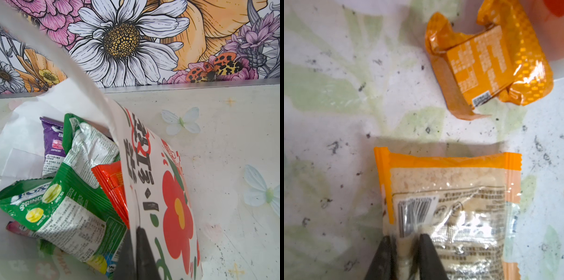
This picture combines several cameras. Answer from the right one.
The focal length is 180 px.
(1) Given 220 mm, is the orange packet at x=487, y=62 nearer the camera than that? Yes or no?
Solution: yes
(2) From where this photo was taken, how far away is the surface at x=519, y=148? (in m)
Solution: about 0.148 m
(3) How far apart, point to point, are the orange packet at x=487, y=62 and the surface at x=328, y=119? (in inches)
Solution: about 3.5 in
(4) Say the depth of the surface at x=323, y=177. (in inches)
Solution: about 3.2 in
